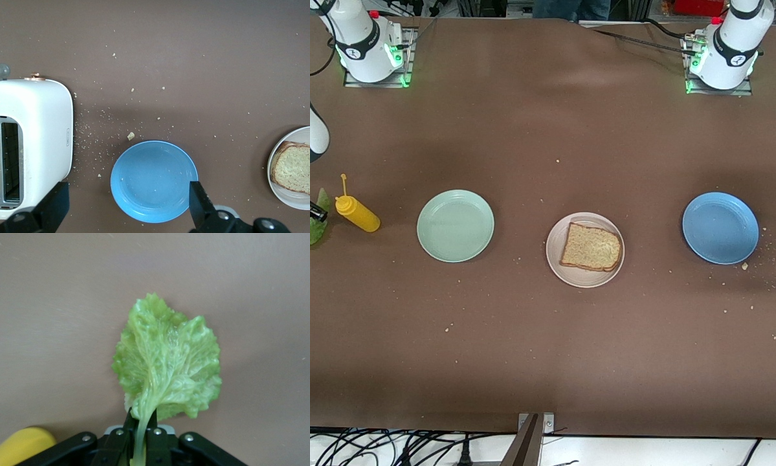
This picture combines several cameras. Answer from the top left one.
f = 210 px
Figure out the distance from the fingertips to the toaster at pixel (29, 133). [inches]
8.4 in
